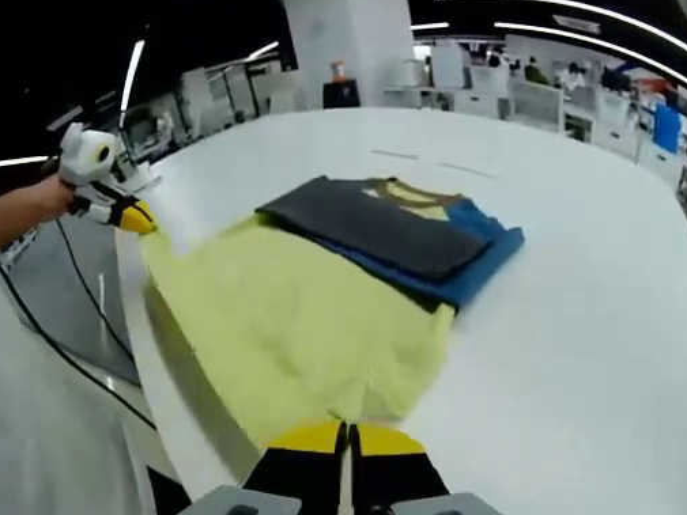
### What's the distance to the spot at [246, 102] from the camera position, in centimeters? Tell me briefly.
The depth of the spot at [246, 102] is 491.1 centimeters.

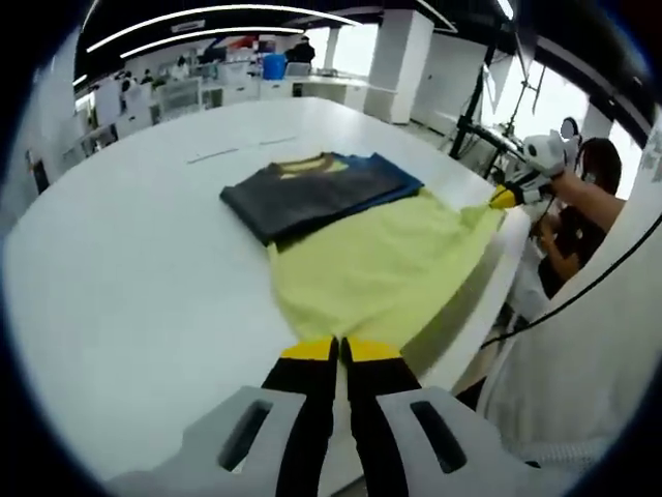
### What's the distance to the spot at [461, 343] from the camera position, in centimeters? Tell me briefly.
The depth of the spot at [461, 343] is 20.1 centimeters.

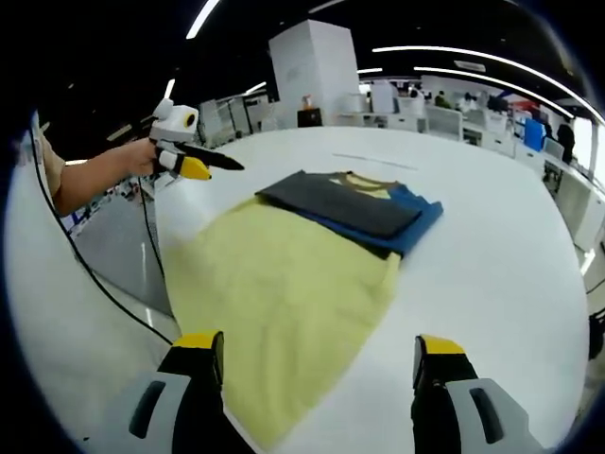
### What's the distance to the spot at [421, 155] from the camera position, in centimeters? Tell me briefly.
The depth of the spot at [421, 155] is 50.8 centimeters.

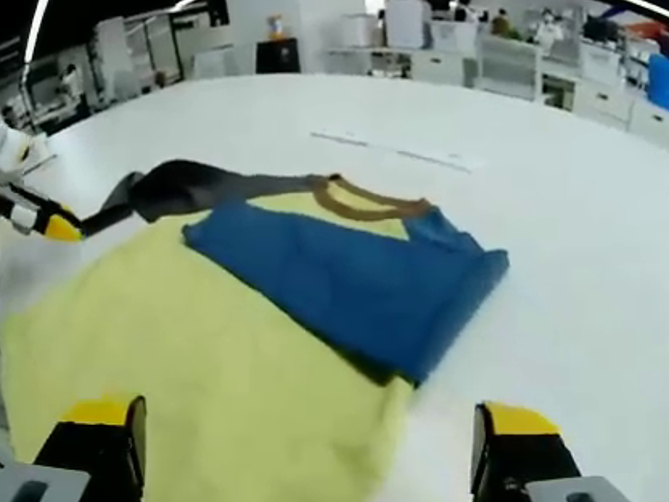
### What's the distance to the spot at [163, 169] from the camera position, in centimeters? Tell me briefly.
The depth of the spot at [163, 169] is 42.0 centimeters.

